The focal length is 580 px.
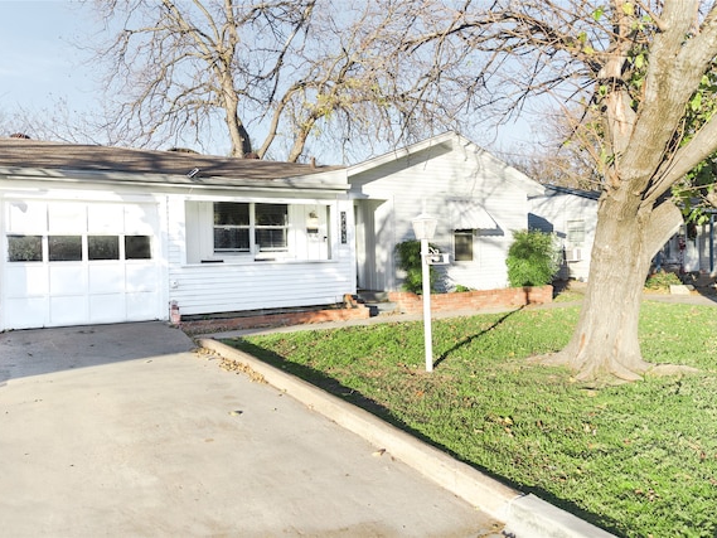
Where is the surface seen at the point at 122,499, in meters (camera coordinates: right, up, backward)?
(-1.58, -1.54, -3.90)

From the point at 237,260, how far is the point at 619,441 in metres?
10.2

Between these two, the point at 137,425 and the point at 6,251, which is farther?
the point at 6,251

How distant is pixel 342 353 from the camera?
9.06 m

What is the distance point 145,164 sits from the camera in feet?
42.8

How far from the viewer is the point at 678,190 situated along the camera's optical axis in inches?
323

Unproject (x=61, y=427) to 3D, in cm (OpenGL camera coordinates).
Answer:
(-274, -146, -538)

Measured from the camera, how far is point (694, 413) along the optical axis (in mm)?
5690

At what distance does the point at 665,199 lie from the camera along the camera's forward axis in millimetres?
7878

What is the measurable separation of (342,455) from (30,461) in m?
2.43

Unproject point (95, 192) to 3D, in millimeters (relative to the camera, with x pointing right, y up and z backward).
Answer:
(-5048, 1474, -11168)

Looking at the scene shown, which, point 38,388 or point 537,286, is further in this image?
point 537,286

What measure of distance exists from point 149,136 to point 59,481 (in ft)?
72.8

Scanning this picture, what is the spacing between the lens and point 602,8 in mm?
6605

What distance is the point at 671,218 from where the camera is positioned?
24.6 ft

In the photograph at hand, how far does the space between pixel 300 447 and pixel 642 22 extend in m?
5.76

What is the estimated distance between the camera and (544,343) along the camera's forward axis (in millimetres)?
9924

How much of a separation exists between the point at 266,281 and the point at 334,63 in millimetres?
11782

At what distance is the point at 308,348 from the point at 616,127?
5.56 metres

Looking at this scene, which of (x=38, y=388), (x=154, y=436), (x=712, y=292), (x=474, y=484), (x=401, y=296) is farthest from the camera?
(x=712, y=292)

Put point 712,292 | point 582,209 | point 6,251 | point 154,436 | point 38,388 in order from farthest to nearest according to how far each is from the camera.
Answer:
1. point 582,209
2. point 712,292
3. point 6,251
4. point 38,388
5. point 154,436

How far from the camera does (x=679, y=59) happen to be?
19.1ft
